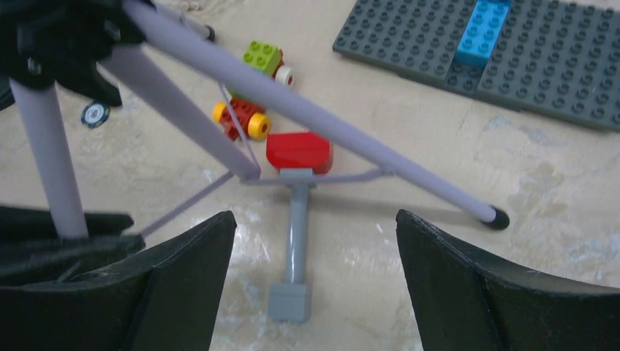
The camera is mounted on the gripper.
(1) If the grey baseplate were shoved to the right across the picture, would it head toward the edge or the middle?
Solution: The edge
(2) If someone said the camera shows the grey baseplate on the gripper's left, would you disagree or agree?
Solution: Disagree
